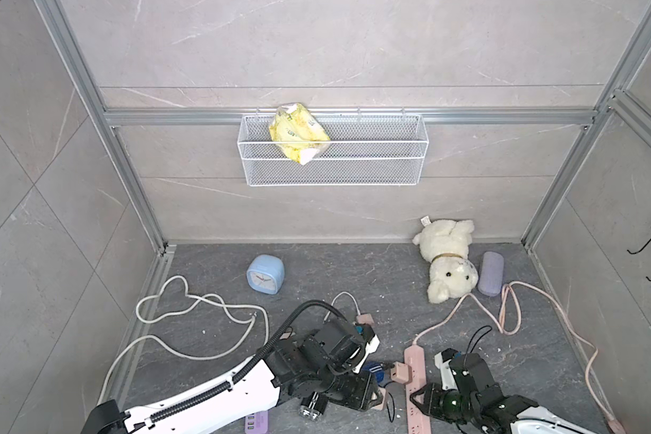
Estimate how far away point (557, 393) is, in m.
0.921
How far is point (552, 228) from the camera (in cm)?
119.1
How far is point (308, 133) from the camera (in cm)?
89.2
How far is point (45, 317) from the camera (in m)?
0.780
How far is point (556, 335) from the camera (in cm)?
102.3
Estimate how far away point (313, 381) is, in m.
0.549
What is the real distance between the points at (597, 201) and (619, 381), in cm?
44.6
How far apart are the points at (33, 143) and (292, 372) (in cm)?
67.8
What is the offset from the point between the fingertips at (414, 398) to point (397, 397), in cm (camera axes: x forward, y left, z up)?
3.1, 3.2, -0.6
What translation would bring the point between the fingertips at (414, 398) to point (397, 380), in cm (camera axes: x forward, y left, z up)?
0.9, 3.6, 3.9
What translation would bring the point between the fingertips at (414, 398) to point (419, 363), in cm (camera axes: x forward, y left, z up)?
4.0, -2.2, 7.2
